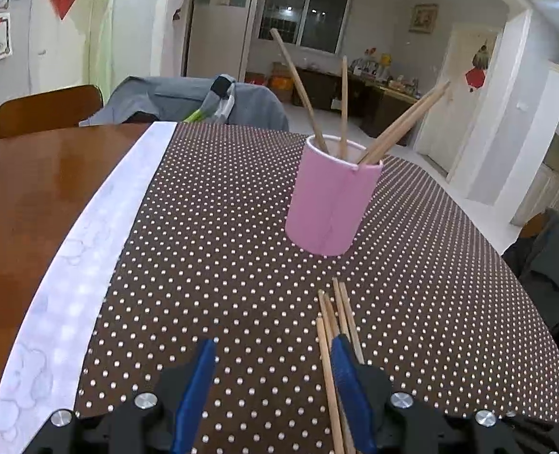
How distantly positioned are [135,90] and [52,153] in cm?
30.5

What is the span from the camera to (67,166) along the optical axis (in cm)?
38.0

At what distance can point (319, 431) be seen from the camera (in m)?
0.16

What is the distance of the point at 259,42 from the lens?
13.079ft

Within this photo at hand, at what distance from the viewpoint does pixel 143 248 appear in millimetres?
266

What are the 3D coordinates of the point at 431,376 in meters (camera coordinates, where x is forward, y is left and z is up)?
(0.207, -0.133, -0.123)

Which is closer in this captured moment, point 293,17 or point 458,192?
point 458,192

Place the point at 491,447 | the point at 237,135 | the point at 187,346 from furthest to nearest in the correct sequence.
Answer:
the point at 237,135, the point at 187,346, the point at 491,447

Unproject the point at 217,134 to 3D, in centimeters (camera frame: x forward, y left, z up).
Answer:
(55.4, 11.9, 18.4)

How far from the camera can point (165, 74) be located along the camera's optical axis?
2.05 metres

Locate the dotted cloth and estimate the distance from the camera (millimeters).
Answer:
(221,236), 302 millimeters

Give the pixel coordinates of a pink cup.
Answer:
(332, 197)

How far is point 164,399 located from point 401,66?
16.179 feet

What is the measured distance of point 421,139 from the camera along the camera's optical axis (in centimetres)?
351.4

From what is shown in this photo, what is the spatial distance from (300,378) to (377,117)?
376.2 centimetres

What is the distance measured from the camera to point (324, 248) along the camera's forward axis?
305 mm

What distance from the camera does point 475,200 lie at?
9.045 feet

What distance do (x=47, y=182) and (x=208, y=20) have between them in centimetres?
338.8

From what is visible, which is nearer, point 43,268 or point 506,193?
point 43,268
